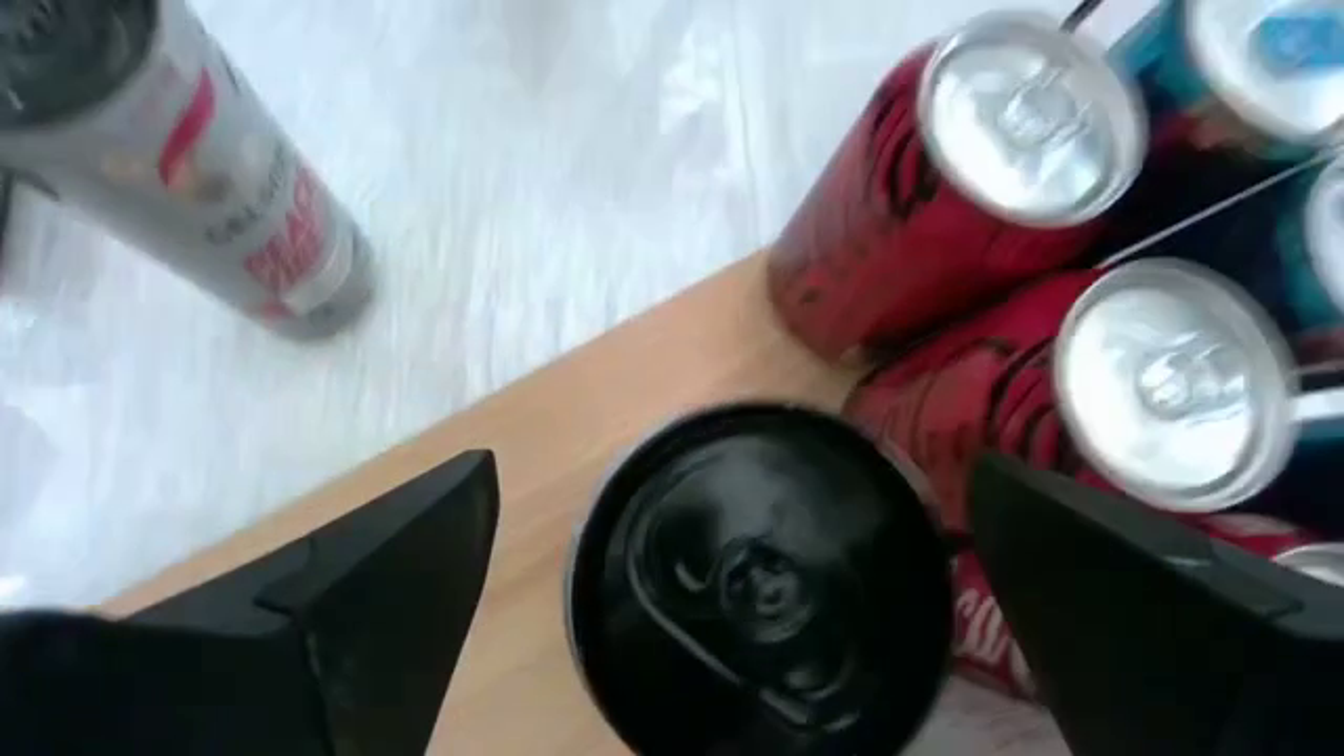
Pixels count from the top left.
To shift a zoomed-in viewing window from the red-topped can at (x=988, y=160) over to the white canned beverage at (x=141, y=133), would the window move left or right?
left
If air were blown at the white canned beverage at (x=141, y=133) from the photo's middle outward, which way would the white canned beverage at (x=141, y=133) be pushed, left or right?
left
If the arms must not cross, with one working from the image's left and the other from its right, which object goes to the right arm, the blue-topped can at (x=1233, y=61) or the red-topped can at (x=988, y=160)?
the blue-topped can
